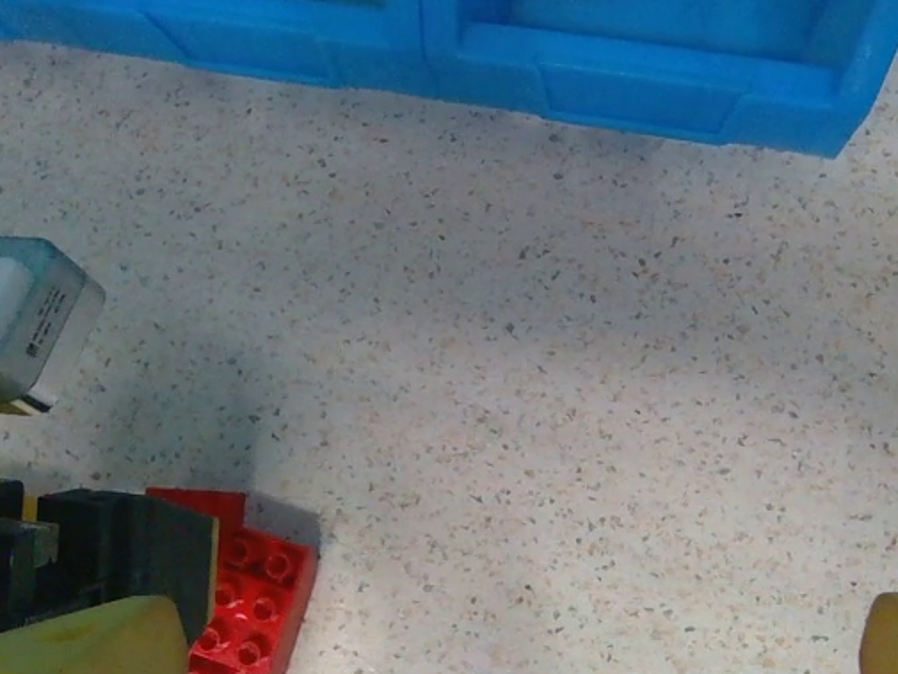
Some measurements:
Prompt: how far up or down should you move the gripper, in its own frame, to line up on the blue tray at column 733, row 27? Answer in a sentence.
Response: In the tool frame, the vertical correction needed to align with the blue tray at column 733, row 27 is 74 mm up.

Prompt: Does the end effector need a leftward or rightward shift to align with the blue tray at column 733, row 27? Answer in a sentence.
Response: For alignment with the blue tray at column 733, row 27, the direction of travel is right.

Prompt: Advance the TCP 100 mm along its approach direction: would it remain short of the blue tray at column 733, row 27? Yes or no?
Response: yes

